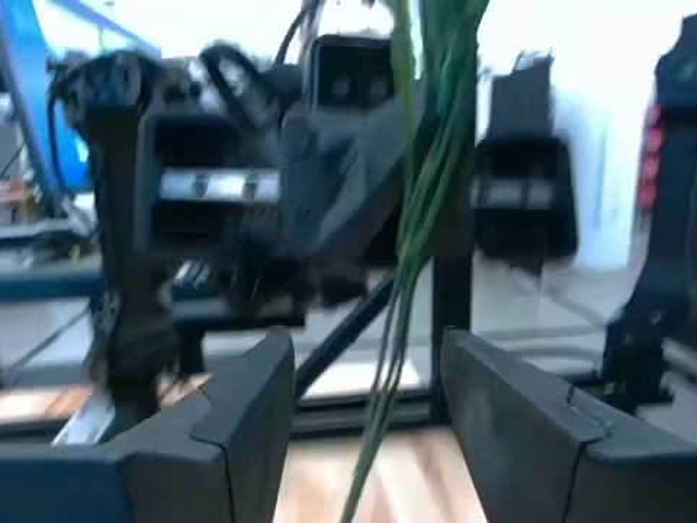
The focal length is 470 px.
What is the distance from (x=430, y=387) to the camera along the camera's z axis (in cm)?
56.7

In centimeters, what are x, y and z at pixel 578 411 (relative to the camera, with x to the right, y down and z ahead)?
(3.3, 2.1, 6.8)

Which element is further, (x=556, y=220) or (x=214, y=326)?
(x=214, y=326)

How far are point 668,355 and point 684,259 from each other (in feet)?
0.41

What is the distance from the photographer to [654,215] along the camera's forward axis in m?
0.55

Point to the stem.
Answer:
(404, 291)

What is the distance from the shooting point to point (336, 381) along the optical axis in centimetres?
65.8

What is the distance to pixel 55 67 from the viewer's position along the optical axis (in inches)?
15.36

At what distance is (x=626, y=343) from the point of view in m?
0.59

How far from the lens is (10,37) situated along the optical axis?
2.247 feet

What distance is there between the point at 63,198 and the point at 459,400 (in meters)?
0.85

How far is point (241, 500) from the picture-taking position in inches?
2.54

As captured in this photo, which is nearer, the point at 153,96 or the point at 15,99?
the point at 153,96

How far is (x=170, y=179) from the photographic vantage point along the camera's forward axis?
189mm

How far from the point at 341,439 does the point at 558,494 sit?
508 mm

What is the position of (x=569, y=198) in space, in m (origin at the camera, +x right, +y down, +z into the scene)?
(0.097, -0.028, 0.212)

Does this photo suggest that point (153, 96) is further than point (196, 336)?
No

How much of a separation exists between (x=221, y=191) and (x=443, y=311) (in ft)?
1.25
